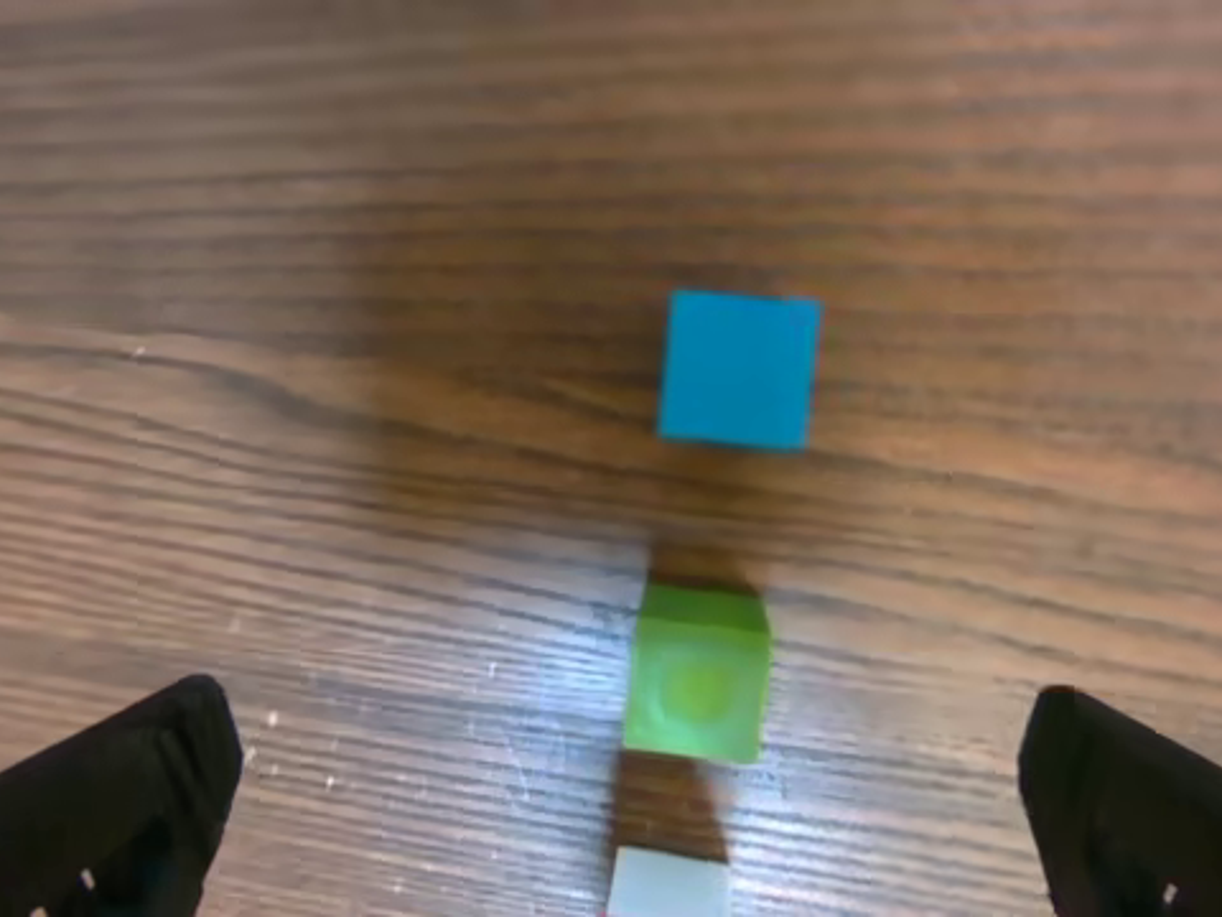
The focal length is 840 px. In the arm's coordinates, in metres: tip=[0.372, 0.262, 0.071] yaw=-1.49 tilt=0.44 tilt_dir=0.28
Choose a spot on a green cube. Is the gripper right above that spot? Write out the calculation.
Green cube: pixel (703, 648)
Where the gripper would land: (657, 605)
Offset right in the image ≈ 0.008 m
Offset up in the image ≈ -0.008 m
Image right, in the arm's axes = (cos(yaw), sin(yaw)) = (cos(-1.49), sin(-1.49)) = (0.081, -0.997)
Image up, in the arm's axes = (-sin(yaw), cos(yaw)) = (0.997, 0.081)
Move = offset right · image right + offset up · image up = 0.008 · (0.081, -0.997) + (-0.008) · (0.997, 0.081) = (-0.007, -0.009) m
Goal = tip + move = (0.372, 0.262) + (-0.007, -0.009) = (0.365, 0.253) m
Length of the move = √((-0.007)² + (-0.009)²) = 0.011 m
Lined up (within 0.02 m)? 0.011 < 0.02, so yes
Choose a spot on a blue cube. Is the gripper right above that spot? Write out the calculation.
Blue cube: pixel (742, 340)
Where the gripper would land: (657, 605)
Offset right in the image ≈ 0.014 m
Offset up in the image ≈ 0.050 m
Image right, in the arm's axes = (cos(yaw), sin(yaw)) = (cos(-1.49), sin(-1.49)) = (0.081, -0.997)
Image up, in the arm's axes = (-sin(yaw), cos(yaw)) = (0.997, 0.081)
Move = offset right · image right + offset up · image up = 0.014 · (0.081, -0.997) + 0.050 · (0.997, 0.081) = (0.051, -0.010) m
Goal = tip + move = (0.372, 0.262) + (0.051, -0.010) = (0.423, 0.252) m
Length of the move = √(0.051² + (-0.010)²) = 0.052 m
Lined up (within 0.02 m)? 0.052 ≥ 0.02, so no
